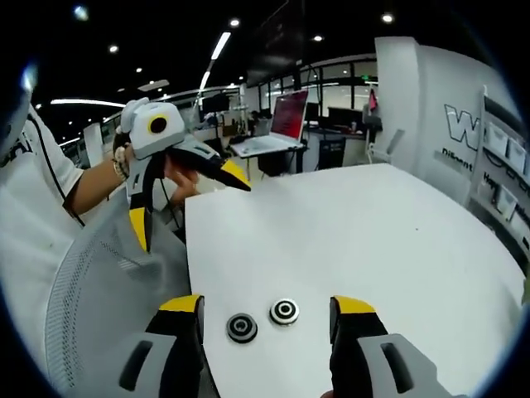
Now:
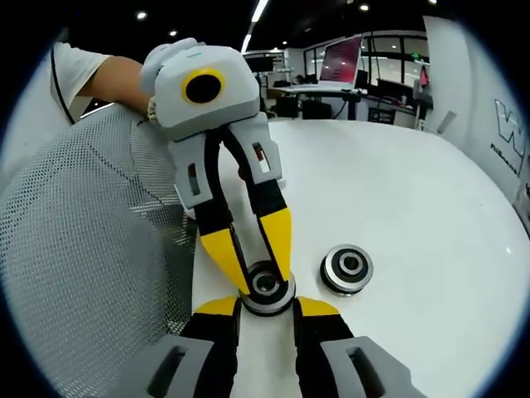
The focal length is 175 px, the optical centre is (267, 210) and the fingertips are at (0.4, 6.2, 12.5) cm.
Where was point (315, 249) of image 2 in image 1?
[264, 301]
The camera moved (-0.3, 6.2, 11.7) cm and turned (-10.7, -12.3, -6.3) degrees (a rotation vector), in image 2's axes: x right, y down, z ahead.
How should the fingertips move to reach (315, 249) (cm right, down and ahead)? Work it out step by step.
Match in image 1: (264, 301)
Lens distortion: too large to triangulate
Depth by eye ≈ 15.8 cm
Right of the camera ≈ 4.6 cm
Down from the camera ≈ 3.6 cm
Offset = (right, down, depth) - fingertips = (4.6, 3.6, 15.8) - (0.4, 6.2, 12.5) = (4.2, -2.6, 3.3) cm
Between the fingers? no
